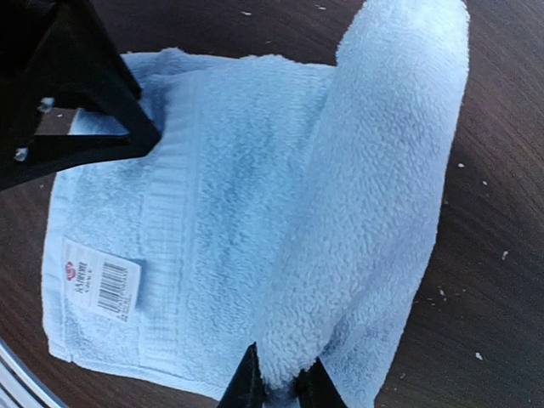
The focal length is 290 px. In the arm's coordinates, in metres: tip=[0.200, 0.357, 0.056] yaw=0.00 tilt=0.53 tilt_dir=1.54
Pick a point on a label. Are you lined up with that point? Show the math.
Label: at (103, 280)
Where the gripper would land: (280, 356)
Error right in the image ≈ -0.085 m
Error up in the image ≈ 0.021 m
Image right, in the arm's axes = (cos(yaw), sin(yaw)) = (cos(0.00), sin(0.00)) = (1.000, 0.000)
Image up, in the arm's axes = (-sin(yaw), cos(yaw)) = (0.000, 1.000)
Move = error right × image right + error up × image up = -0.085 × (1.000, 0.000) + 0.021 × (0.000, 1.000) = (-0.085, 0.021) m
Target = tip + move = (0.200, 0.357) + (-0.085, 0.021) = (0.115, 0.378) m
Length of the move = √((-0.085)² + 0.021²) = 0.088 m
Lined up (within 0.02 m)? 0.088 ≥ 0.02, so no
